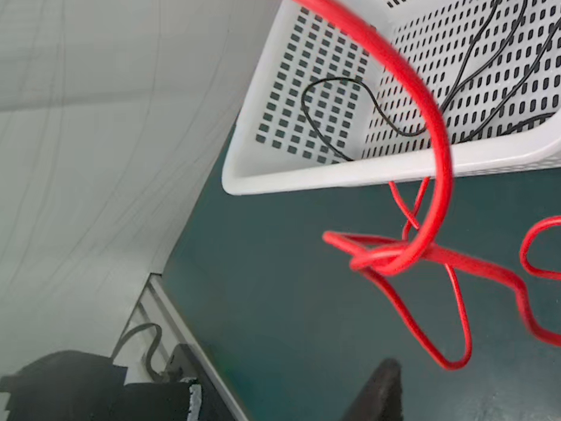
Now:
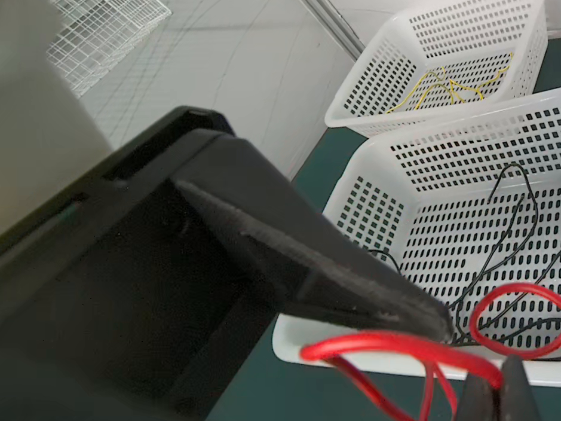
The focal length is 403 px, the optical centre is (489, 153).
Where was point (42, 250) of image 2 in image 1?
moved
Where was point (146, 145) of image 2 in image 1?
moved
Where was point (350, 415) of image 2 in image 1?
[335, 252]
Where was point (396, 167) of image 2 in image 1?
out of view
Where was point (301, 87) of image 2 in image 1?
out of view
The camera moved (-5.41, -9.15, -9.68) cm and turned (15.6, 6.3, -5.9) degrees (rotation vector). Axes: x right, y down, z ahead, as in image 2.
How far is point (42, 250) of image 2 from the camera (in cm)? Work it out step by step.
In image 1: it moved, so can't triangulate
Depth by eye ≈ 8.9 cm
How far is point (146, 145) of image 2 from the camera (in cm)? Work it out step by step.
In image 1: it moved, so can't triangulate
Depth by eye ≈ 11.3 cm
